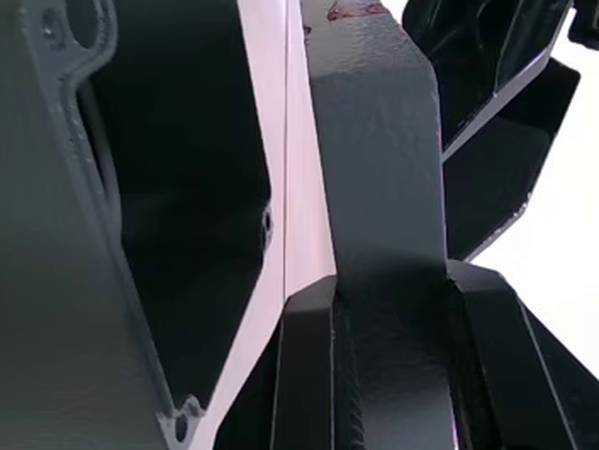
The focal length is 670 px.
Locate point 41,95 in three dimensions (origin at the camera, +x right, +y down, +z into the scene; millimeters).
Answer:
(-29, -15, 77)

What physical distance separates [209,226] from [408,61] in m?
0.094

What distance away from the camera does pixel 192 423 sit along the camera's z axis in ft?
0.357

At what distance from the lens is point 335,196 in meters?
0.088

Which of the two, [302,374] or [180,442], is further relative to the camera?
[180,442]

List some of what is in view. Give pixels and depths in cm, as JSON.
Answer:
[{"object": "lid", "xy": [374, 162], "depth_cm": 8.6}, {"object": "box", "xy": [22, 214], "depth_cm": 8.5}]

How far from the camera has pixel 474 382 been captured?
0.225ft

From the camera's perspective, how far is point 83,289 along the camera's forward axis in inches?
3.51

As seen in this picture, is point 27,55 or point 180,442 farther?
point 180,442

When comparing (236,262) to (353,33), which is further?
(236,262)

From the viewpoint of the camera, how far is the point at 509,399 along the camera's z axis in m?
0.065

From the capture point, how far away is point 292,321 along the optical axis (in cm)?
8.7

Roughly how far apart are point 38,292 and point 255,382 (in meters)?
0.034

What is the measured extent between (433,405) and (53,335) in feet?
0.185

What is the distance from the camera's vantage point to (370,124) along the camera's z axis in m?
0.084

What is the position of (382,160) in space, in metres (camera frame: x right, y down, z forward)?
(0.010, -0.008, 0.086)

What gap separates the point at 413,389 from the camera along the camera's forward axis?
99 millimetres
